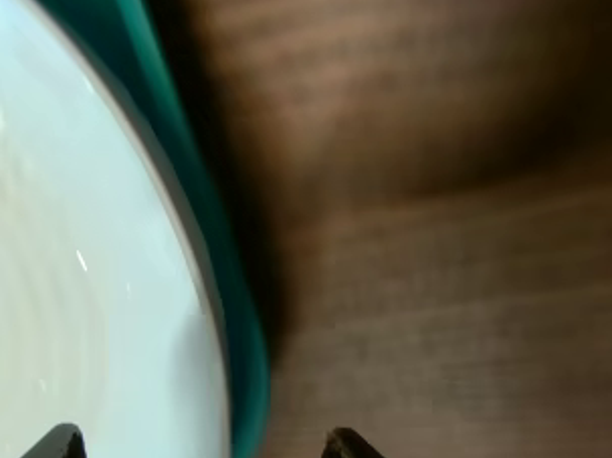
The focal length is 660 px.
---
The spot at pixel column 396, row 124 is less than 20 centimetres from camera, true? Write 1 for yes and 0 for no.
1
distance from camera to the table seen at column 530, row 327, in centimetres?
12.9
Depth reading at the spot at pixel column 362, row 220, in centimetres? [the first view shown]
12.8
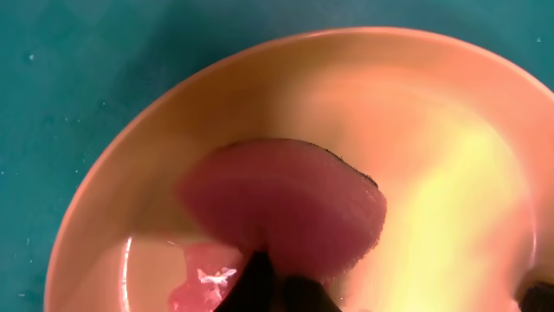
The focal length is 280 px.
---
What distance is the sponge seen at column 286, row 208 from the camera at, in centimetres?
9.1
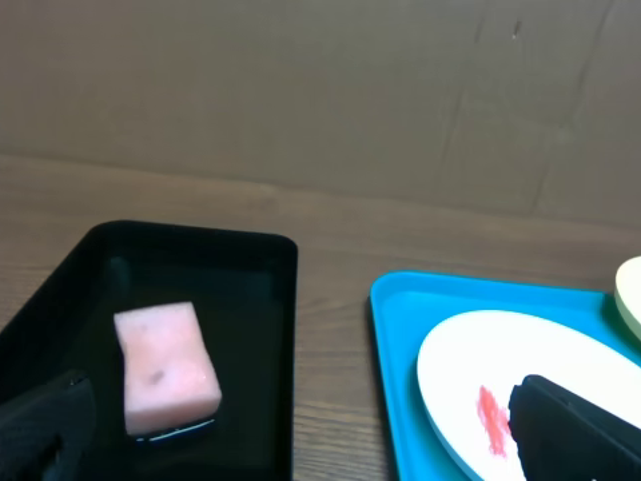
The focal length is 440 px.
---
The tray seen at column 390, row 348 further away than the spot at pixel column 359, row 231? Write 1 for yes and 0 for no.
0
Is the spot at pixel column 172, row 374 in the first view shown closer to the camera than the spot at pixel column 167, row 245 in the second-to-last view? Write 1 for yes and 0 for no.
0
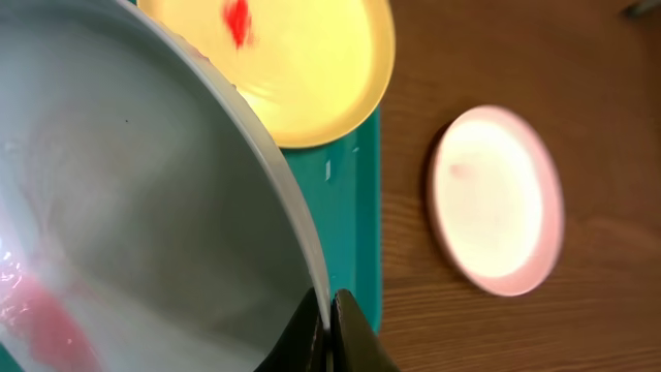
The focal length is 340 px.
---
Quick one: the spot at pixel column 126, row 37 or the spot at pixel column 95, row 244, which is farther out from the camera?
spot at pixel column 95, row 244
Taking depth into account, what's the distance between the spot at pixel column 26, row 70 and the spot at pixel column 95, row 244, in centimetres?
6.5
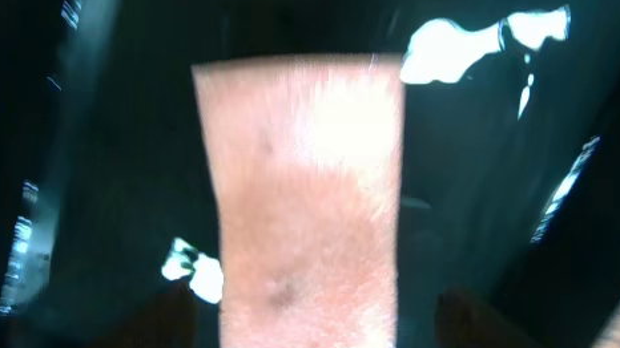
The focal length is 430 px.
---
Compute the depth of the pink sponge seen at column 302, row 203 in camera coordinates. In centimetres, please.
12.4
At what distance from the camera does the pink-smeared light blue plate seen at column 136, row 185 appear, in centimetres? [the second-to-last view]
12.0
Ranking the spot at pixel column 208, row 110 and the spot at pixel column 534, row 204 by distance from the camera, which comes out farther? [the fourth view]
spot at pixel column 534, row 204
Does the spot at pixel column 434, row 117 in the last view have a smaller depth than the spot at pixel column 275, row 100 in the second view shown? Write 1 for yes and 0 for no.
0
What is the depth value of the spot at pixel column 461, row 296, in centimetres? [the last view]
8.5
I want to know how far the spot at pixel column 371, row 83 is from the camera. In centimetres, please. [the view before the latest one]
27.3
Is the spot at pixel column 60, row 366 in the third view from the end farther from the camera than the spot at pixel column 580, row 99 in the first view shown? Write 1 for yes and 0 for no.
1
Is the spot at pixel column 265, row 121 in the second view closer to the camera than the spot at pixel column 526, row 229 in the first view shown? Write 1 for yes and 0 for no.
1
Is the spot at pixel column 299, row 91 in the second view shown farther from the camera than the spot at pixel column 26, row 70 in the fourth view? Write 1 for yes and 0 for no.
0
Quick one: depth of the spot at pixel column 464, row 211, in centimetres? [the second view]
10.8
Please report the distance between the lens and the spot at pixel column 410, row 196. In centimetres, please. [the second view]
10.4
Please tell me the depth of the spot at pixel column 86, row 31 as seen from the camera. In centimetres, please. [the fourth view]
10.8
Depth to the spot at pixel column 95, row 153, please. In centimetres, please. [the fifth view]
15.5
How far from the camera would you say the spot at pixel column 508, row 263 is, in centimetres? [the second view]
11.4
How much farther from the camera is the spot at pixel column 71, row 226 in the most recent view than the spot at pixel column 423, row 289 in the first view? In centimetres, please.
3.4
